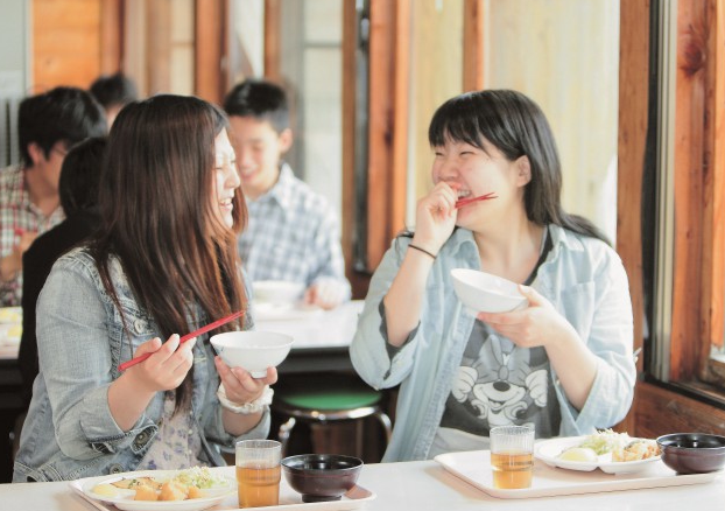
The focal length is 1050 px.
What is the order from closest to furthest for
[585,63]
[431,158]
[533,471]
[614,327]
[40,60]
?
[533,471] → [614,327] → [585,63] → [431,158] → [40,60]

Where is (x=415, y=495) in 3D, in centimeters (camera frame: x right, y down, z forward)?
(8, 38, 168)

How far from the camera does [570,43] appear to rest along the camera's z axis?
2.82m

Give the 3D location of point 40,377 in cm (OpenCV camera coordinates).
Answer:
(-62, 23, 201)

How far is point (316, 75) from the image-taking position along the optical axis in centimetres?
527

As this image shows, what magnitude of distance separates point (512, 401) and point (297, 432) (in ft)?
5.58

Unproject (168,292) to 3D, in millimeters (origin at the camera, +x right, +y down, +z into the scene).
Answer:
(-369, 70, 1995)

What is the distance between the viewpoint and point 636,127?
2.32 meters

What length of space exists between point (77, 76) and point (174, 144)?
4574mm

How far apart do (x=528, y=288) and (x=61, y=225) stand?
114 centimetres

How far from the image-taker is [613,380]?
2077mm

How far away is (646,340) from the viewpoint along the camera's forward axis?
234 centimetres

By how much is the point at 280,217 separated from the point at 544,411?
2.18 metres

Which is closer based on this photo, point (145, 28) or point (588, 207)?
point (588, 207)

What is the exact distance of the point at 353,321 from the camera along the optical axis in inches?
130

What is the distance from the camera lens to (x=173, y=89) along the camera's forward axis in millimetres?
6370

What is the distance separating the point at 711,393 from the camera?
2.17 meters

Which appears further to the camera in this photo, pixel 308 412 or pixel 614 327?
pixel 308 412

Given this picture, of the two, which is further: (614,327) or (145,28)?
(145,28)

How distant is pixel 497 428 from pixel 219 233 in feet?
2.29

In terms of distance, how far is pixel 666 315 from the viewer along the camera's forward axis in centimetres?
230

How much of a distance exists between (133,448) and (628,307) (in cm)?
106

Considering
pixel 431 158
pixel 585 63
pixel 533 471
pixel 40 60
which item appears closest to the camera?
pixel 533 471
